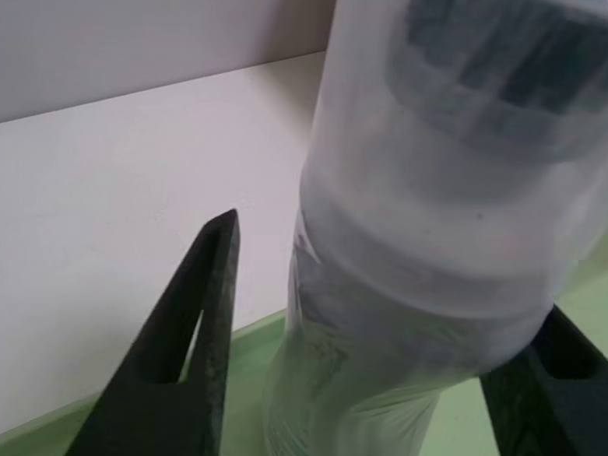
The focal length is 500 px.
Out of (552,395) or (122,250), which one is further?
(122,250)

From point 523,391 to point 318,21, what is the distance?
0.912 ft

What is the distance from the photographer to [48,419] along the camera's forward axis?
5.95 inches

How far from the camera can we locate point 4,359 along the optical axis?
17.3 cm

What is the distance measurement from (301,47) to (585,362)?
275 millimetres

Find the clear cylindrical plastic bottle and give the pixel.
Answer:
[452, 219]

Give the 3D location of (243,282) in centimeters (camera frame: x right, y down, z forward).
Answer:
(-2.5, 2.2, 20.4)

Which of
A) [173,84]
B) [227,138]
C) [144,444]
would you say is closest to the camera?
[144,444]

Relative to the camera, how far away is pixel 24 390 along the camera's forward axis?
0.166 meters

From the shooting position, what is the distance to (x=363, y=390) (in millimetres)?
91

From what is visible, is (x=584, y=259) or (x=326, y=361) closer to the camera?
(x=326, y=361)

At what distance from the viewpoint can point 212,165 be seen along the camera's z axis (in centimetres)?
25.0

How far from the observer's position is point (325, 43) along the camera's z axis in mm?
329

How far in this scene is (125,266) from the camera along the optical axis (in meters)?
0.204

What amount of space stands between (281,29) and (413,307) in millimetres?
264

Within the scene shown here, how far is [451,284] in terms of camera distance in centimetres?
7.4

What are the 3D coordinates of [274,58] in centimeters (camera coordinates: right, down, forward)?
(-1.8, -10.5, 31.7)
